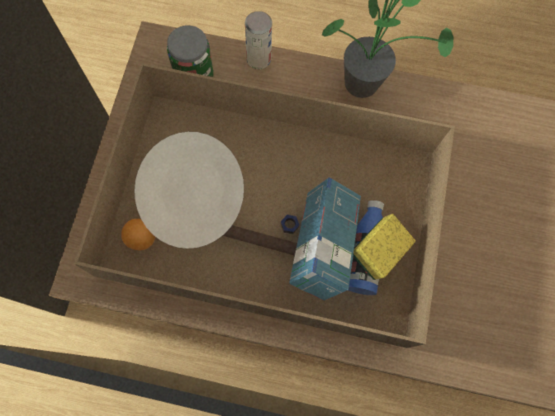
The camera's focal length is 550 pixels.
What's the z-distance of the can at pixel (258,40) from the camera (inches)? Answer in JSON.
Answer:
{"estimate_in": 42.1}
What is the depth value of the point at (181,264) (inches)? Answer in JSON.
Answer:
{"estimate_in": 41.0}
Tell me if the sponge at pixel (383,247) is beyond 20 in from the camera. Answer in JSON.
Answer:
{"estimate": true}
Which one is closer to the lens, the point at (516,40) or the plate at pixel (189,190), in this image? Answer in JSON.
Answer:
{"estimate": "plate at pixel (189,190)"}
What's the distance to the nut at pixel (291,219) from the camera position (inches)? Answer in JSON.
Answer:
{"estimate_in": 41.8}
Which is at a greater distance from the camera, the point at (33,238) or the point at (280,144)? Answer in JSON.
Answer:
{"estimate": "point at (33,238)"}
